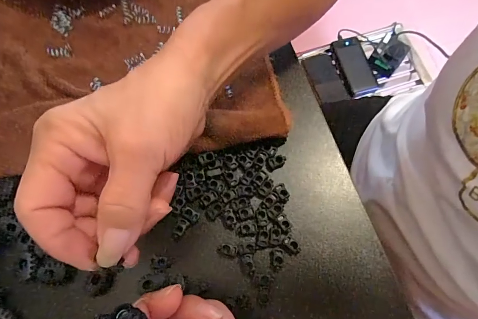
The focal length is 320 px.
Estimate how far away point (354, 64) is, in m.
0.781
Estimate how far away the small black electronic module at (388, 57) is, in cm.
78.6
